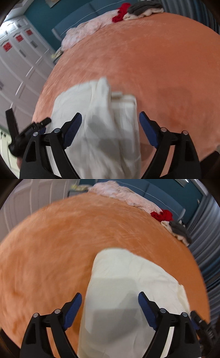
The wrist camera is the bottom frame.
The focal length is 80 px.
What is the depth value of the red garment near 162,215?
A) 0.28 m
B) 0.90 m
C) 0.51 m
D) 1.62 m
B
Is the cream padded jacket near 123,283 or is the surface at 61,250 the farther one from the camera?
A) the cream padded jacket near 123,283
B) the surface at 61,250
B
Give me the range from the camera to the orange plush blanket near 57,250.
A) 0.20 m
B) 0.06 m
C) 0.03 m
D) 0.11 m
A
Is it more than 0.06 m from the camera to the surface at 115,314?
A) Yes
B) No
A
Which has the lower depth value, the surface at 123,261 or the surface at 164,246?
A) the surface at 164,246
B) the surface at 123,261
B
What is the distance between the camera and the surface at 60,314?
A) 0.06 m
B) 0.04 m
A
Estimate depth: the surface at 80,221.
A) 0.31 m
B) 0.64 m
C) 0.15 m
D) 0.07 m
A
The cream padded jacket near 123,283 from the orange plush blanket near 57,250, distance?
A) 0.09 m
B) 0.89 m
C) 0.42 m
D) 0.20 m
D
